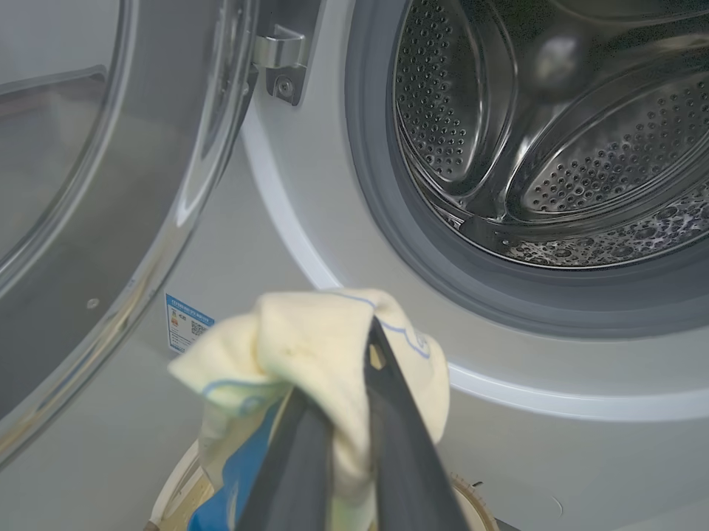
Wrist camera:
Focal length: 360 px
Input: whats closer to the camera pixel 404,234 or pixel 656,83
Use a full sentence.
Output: Of the two, pixel 404,234 and pixel 656,83, the one nearest the camera is pixel 404,234.
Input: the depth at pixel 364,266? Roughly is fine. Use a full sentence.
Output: The camera depth at pixel 364,266 is 27 cm.
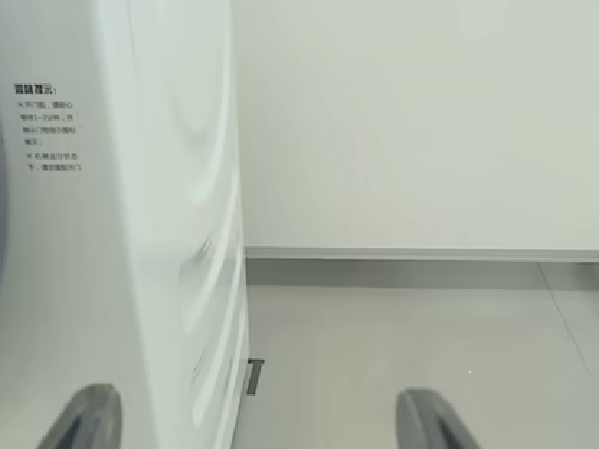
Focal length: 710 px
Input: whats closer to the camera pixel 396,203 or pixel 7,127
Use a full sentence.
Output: Of the two, pixel 396,203 and pixel 7,127, the one nearest the camera is pixel 7,127.
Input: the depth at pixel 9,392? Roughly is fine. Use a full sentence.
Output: The camera depth at pixel 9,392 is 39 cm.
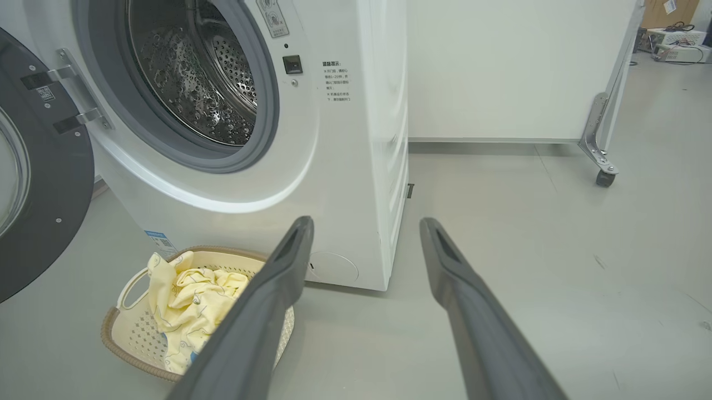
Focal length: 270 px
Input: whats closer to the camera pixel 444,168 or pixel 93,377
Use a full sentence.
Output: Of the two, pixel 444,168 and pixel 93,377, the one nearest the camera is pixel 93,377.
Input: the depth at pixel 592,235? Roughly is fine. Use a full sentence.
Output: The camera depth at pixel 592,235 is 60 cm.
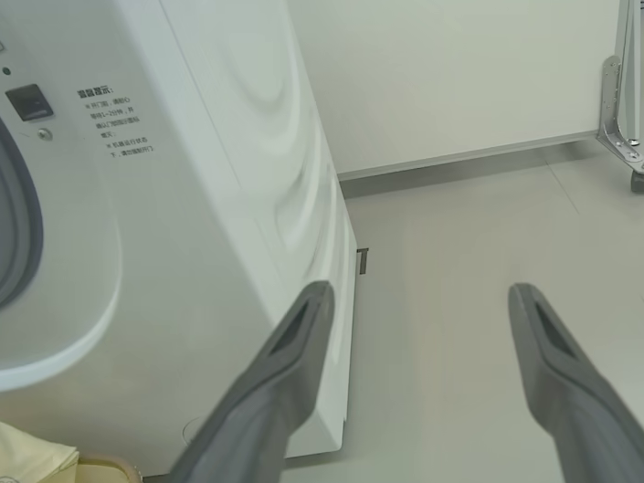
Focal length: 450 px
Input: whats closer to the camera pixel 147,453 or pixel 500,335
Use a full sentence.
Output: Of the two, pixel 147,453 and pixel 500,335, the one nearest the camera is pixel 147,453.
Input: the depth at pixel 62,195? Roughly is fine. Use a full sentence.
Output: The camera depth at pixel 62,195 is 34 cm.
